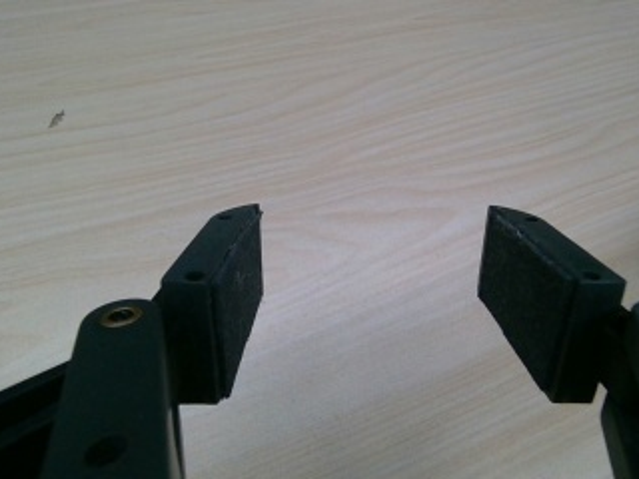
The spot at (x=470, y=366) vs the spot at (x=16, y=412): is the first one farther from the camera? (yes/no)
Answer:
yes
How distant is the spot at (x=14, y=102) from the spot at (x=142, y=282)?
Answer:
approximately 164 millimetres
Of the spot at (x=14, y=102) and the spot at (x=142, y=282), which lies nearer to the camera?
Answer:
the spot at (x=142, y=282)
